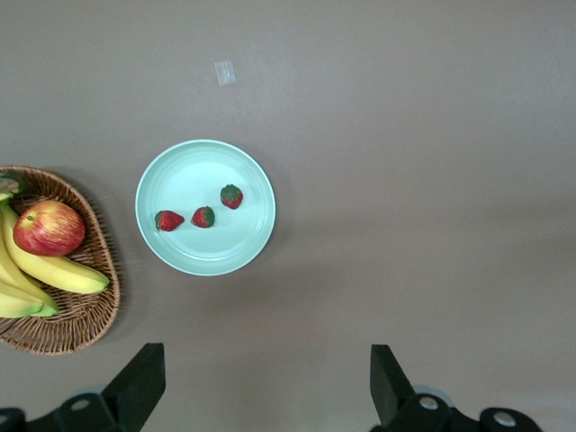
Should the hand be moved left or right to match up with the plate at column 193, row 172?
Left
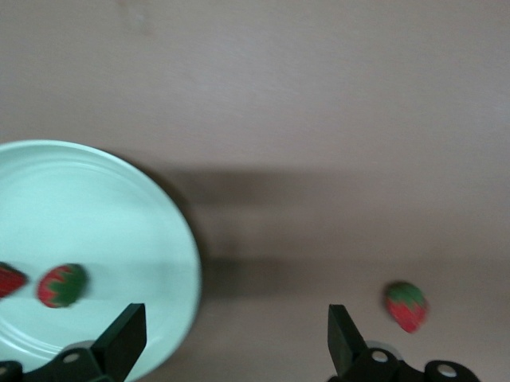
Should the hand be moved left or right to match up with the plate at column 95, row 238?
Left
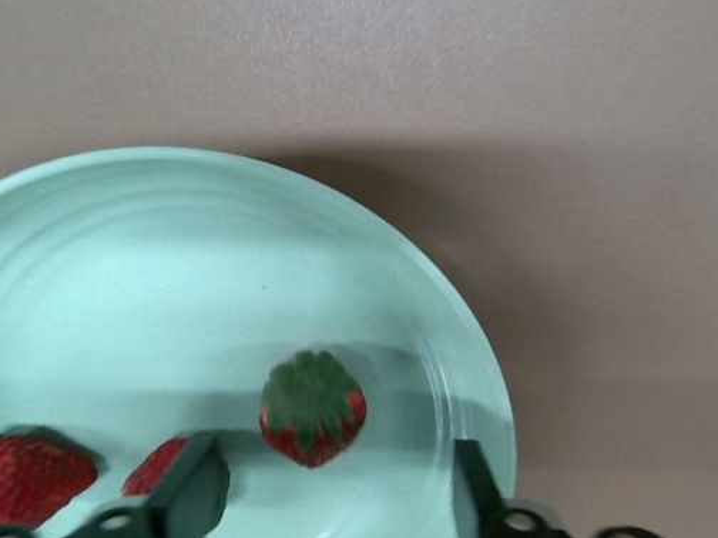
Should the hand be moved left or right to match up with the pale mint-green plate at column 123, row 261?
Left
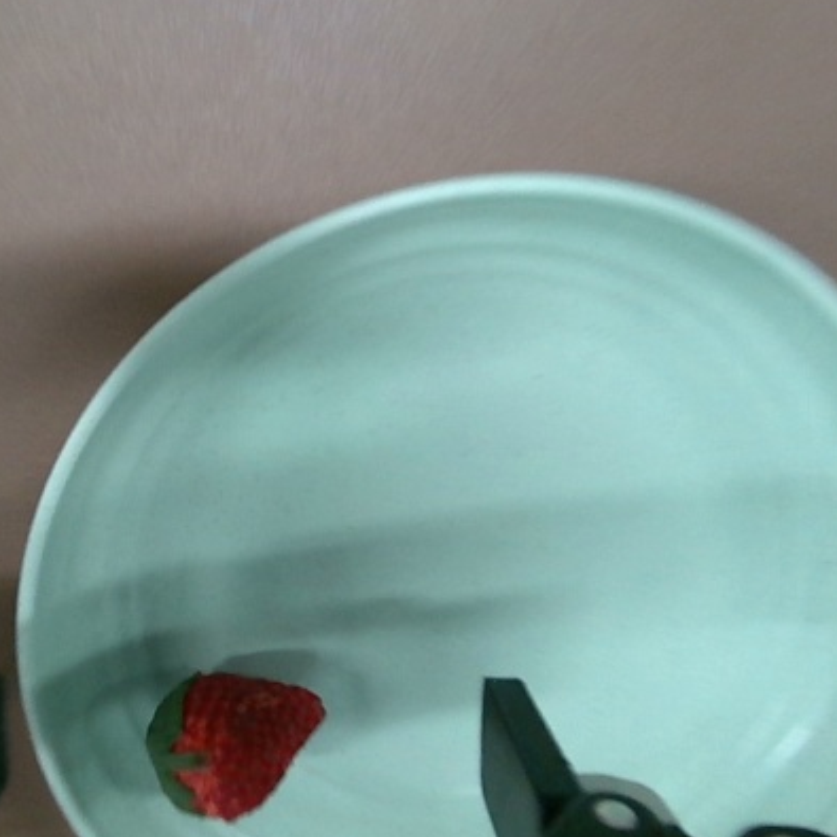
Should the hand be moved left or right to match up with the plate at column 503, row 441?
Right
